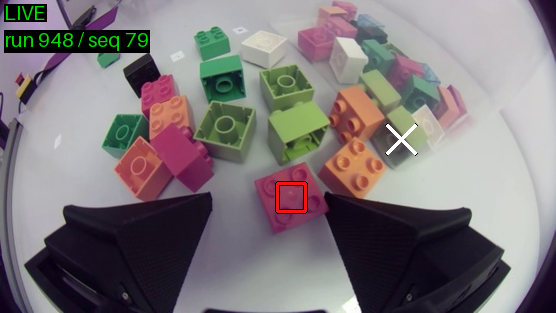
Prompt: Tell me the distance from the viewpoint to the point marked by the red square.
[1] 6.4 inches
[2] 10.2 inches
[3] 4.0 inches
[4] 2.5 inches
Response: [3] 4.0 inches

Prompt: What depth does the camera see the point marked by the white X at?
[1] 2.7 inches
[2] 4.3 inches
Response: [2] 4.3 inches

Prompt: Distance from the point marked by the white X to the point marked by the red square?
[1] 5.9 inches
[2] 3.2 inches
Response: [2] 3.2 inches

